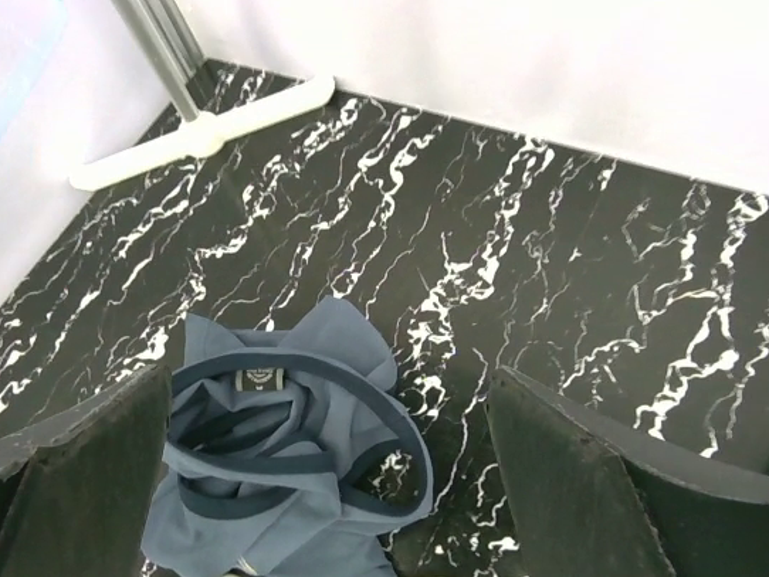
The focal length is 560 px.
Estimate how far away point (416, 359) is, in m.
0.544
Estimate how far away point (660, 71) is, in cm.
49.3
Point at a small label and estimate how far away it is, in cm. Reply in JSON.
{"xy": [260, 379], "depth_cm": 46.7}
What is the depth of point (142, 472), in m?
0.128
